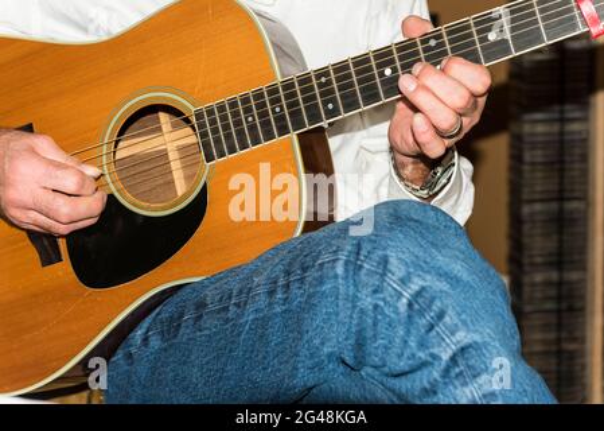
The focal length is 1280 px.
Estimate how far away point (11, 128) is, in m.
1.459
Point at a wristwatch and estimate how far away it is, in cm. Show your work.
Pixel: (432, 178)
Edges: (405, 187), (455, 164)
Apparent span = √((455 - 405)² + (187 - 164)²) = 55 px
Physical span ≈ 6.1 cm
Distance = focal length × physical span / apparent span = 1280 × 6.1 / 55 = 142.0 cm
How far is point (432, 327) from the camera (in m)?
1.052
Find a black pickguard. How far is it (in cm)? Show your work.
Pixel: (131, 243)
Edges: (71, 264), (205, 213)
Apparent span = √((205 - 71)² + (264 - 213)²) = 143 px
Physical span ≈ 15.7 cm
Distance = focal length × physical span / apparent span = 1280 × 15.7 / 143 = 140.5 cm
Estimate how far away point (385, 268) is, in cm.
107.6
